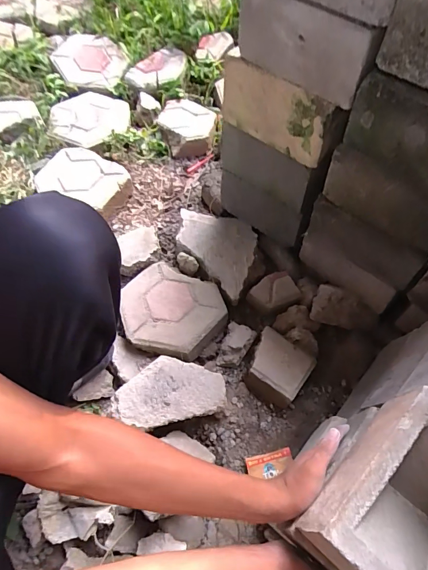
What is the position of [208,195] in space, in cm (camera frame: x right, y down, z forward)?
(-1.2, -20.3, 89.0)

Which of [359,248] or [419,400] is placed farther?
[359,248]

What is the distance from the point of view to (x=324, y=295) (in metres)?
0.735

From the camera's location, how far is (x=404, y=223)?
1.776ft

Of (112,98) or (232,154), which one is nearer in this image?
(232,154)

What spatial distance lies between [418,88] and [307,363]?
1.420ft

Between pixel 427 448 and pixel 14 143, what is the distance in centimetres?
108.8

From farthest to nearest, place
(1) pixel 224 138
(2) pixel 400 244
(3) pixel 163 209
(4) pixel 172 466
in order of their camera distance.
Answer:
(3) pixel 163 209 > (1) pixel 224 138 > (2) pixel 400 244 > (4) pixel 172 466

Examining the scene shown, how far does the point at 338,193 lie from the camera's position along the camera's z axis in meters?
0.600

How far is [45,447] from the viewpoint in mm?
300

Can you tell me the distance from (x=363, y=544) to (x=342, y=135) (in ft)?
1.681

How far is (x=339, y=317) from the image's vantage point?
73.4 cm

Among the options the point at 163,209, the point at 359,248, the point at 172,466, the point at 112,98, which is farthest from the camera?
the point at 112,98

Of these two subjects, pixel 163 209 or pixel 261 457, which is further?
pixel 163 209

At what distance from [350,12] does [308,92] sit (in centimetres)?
9.9

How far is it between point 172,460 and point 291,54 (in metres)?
0.549

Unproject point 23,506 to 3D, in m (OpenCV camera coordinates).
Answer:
(-0.336, 0.392, 0.595)

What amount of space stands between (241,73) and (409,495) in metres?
0.629

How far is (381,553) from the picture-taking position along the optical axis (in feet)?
0.999

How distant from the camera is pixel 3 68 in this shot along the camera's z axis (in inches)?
42.40

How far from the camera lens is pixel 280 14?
1.684 ft

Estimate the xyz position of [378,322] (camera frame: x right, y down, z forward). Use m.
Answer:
(0.339, 0.082, 0.743)

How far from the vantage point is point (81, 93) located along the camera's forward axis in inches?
41.65
